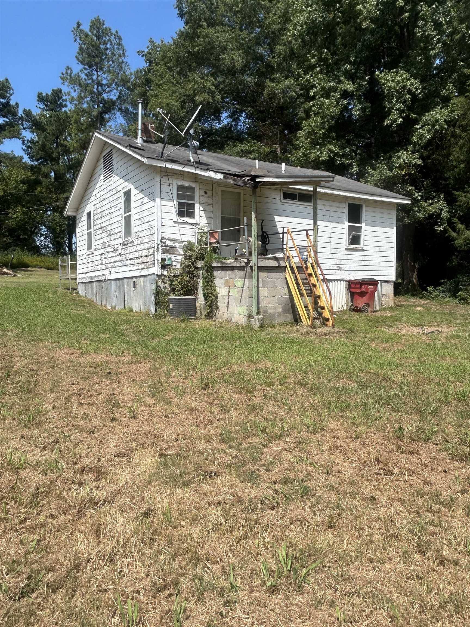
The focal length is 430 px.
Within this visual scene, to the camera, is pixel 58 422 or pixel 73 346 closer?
pixel 58 422

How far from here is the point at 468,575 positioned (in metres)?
1.98

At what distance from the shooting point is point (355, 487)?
2.74 metres

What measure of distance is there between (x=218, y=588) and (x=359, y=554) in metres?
0.71

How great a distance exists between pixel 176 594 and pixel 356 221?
1396 centimetres

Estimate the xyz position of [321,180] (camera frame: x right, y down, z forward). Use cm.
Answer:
(197, -302, 980)

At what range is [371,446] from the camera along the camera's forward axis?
129 inches

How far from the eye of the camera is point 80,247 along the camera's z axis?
18297mm

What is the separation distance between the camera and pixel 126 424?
374 cm

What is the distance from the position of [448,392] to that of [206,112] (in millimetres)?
27238

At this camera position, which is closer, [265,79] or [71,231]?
[265,79]

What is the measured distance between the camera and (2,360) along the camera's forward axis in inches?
226

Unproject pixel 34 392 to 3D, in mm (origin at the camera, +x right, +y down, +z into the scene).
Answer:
(-2102, 828, 4512)

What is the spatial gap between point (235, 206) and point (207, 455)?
10.2 metres

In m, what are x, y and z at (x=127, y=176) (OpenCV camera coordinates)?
(-3.20, -4.08, 12.87)

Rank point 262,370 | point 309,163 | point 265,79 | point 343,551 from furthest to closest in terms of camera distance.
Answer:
point 265,79 > point 309,163 > point 262,370 > point 343,551

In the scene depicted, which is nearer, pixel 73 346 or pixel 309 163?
pixel 73 346

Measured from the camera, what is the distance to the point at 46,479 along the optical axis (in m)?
2.82

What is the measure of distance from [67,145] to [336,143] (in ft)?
98.3

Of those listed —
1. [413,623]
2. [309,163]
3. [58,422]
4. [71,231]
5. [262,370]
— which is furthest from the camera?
[71,231]

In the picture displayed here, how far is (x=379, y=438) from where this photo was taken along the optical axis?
11.2ft

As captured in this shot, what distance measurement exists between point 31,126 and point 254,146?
30250 millimetres

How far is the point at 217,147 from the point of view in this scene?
28672 millimetres
